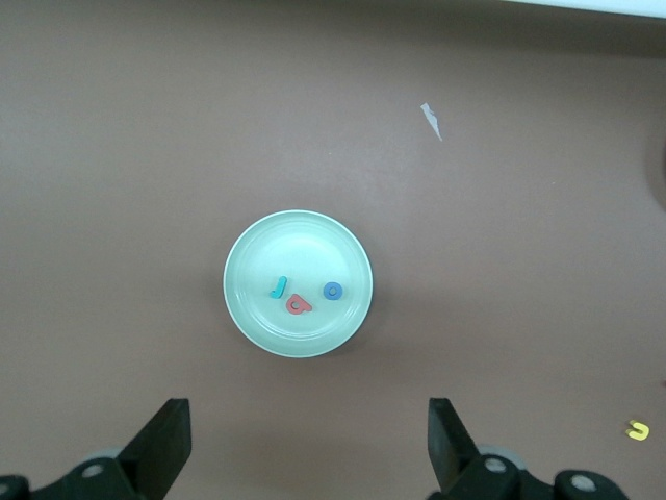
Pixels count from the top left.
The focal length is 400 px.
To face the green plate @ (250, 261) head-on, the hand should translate 0.109m to the left and 0.018m up.
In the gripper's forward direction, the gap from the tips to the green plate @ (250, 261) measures 0.393m.
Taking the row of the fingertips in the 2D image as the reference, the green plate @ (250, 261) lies above it.
